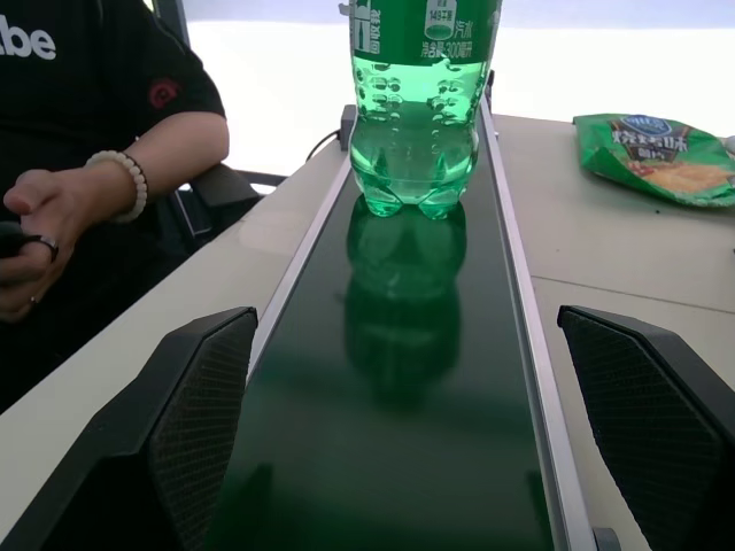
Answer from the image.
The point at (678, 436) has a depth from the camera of 0.06 m.
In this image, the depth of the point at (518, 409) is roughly 0.13 m.
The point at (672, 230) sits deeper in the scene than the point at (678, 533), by 0.29 m.
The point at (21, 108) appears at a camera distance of 0.52 m.
